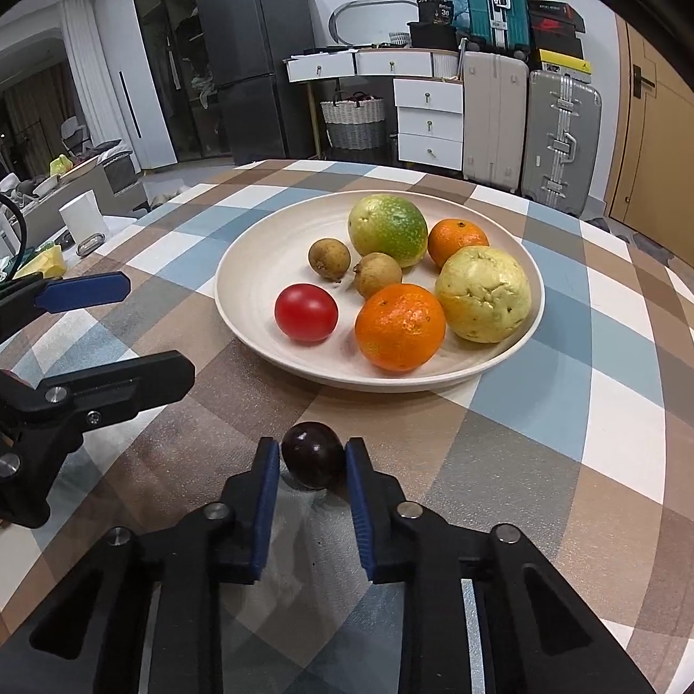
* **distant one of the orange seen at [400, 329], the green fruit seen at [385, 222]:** The green fruit
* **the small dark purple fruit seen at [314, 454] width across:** 22 mm
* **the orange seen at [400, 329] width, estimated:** 40 mm
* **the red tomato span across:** 31 mm
